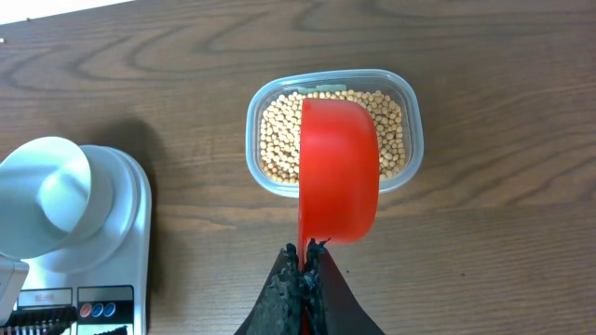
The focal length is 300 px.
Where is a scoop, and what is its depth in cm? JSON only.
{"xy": [338, 200], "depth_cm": 10.0}
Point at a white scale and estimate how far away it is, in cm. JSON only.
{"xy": [88, 275], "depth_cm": 32.7}
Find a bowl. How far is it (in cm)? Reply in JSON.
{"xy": [367, 80], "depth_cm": 29.4}
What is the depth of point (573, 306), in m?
0.277
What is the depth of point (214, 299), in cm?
32.4
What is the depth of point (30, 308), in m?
0.330
